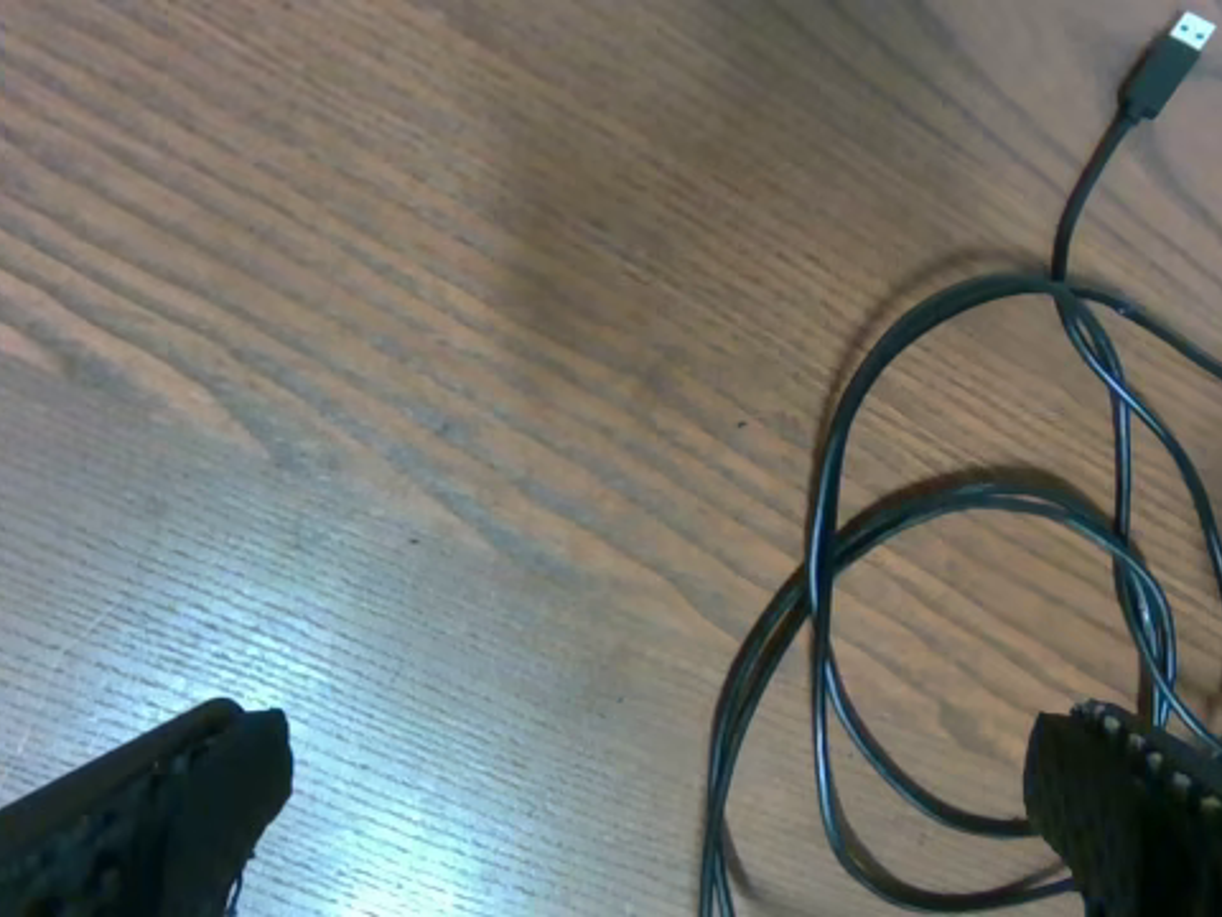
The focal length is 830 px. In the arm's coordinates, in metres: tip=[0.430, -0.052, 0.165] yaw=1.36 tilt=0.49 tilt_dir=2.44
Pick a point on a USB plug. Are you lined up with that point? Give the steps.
USB plug: at (1151, 85)
Going straight down, the gripper lands at: (526, 552)
Offset right in the picture ≈ 0.221 m
Offset up in the picture ≈ 0.166 m
Picture right, in the arm's axes = (cos(yaw), sin(yaw)) = (cos(1.36), sin(1.36)) = (0.209, 0.978)
Picture up, in the arm's axes = (-sin(yaw), cos(yaw)) = (-0.978, 0.209)
Move = offset right * picture right + offset up * picture up = 0.221 * (0.209, 0.978) + 0.166 * (-0.978, 0.209) = (-0.116, 0.251) m
New position = tip + move = (0.430, -0.052) + (-0.116, 0.251) = (0.314, 0.199) m
Distance to move = sqrt((-0.116)^2 + 0.251^2) = 0.277 m
Lined up (within 0.02 m)? 0.277 >= 0.02, so no
